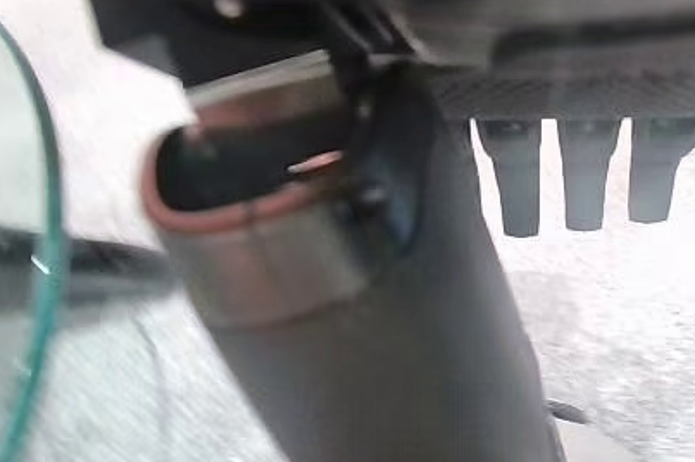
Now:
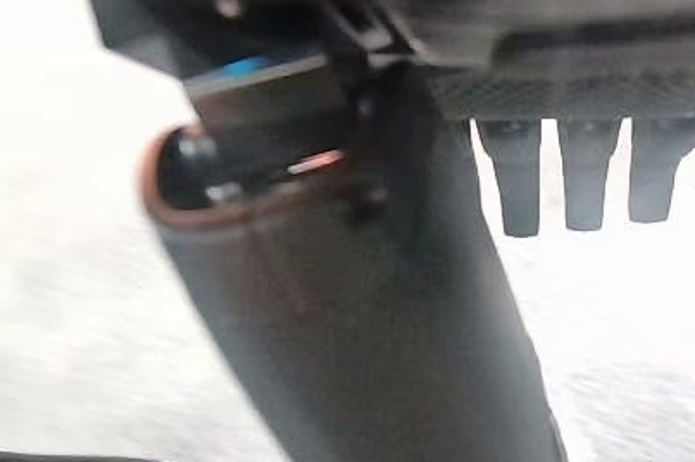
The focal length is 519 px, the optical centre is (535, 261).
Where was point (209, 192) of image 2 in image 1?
on the gripper
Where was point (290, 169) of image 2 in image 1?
on the gripper
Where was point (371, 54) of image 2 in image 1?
on the gripper
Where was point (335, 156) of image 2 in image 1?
on the gripper
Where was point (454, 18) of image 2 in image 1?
on the gripper
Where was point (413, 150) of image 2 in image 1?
on the gripper
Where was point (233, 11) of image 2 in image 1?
on the gripper
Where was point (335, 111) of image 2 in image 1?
on the gripper
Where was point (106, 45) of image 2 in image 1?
on the gripper
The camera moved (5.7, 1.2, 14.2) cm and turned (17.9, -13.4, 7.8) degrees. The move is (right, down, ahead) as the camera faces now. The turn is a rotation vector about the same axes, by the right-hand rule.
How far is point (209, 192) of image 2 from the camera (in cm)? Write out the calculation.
Same point in image 1: it moves with the camera, so can't triangulate
Estimated depth: about 5.5 cm
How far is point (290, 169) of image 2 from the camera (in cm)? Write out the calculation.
Same point in image 1: it moves with the camera, so can't triangulate
Estimated depth: about 5.5 cm
